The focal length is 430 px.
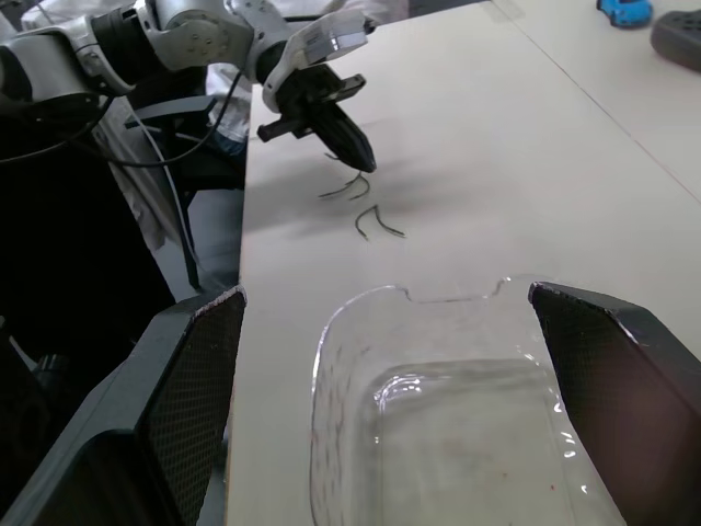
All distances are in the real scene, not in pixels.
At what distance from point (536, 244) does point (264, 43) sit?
0.291 m

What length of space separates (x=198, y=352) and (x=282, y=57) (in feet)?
1.128

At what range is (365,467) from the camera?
0.869 feet

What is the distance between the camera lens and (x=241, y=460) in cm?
28.5

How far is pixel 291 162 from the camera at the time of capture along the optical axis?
484mm

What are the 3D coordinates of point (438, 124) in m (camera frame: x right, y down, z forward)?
(0.096, -0.159, 0.476)

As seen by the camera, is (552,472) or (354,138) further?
(354,138)

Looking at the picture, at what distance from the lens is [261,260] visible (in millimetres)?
401

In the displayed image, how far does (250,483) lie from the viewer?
0.274m

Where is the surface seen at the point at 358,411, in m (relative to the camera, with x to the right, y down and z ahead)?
(0.004, 0.098, 0.289)

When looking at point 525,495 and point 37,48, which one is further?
point 37,48

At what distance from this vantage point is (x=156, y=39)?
35.6 centimetres

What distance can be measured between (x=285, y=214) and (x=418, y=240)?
0.466 ft

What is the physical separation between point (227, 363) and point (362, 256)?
0.293 m

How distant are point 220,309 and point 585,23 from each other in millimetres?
683

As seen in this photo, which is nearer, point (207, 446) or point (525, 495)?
point (207, 446)

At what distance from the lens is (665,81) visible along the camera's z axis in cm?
45.4

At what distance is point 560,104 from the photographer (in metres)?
0.462

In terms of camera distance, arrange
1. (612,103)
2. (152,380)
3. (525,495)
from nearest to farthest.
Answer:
(152,380) → (525,495) → (612,103)

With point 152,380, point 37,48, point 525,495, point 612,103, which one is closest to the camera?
point 152,380

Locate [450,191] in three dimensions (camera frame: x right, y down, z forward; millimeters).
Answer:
(93, -71, 405)

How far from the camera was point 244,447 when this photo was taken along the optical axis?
11.43 inches

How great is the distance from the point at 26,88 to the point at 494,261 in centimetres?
39.3
